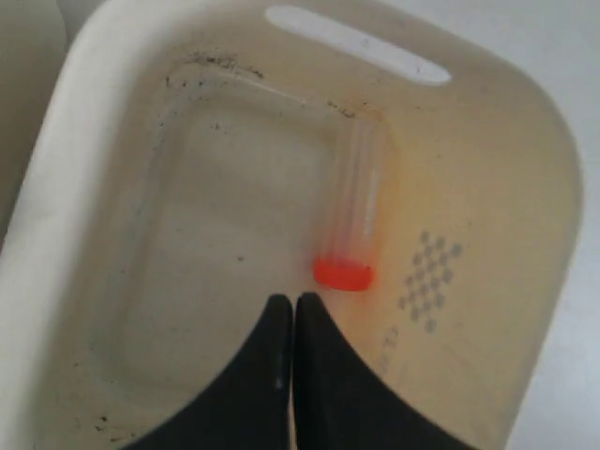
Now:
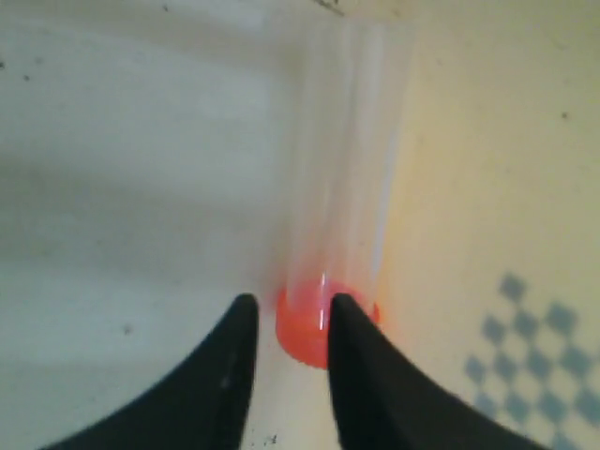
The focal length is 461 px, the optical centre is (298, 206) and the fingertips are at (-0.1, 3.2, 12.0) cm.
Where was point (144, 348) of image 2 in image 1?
[247, 271]
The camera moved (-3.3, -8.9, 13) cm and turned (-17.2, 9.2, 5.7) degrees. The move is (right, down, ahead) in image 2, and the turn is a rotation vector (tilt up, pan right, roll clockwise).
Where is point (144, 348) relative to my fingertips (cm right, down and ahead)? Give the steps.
Match in image 1: (247, 271)
Lens distortion: small
With the camera's turn undone = (247, 271) rotated by (17.2, -9.2, -5.7) degrees = (169, 140)
Parallax in y = 140 - 348 = -208 px
Pixels from centre = 140 - 206 = -66 px
Depth = (focal length × move down - pixels from centre × move ahead) / parallax = (461 × (-8.9) - (-66) × 13) / (-208) = (-4102.9 - (-858)) / (-208) = -3244.9 / (-208) = 15.6 cm
Right of the camera = (x - centre x) × depth / focal length = (144 - 298) × 15.6 / 461 = -5.2 cm
Down from the camera = (y - centre y) × depth / focal length = (348 - 206) × 15.6 / 461 = 4.8 cm
From the fingertips = (right, down, depth) - fingertips = (-5.2, 4.8, 15.6) - (-0.1, 3.2, 12.0) = (-5.1, 1.6, 3.6) cm
Between the fingers? no
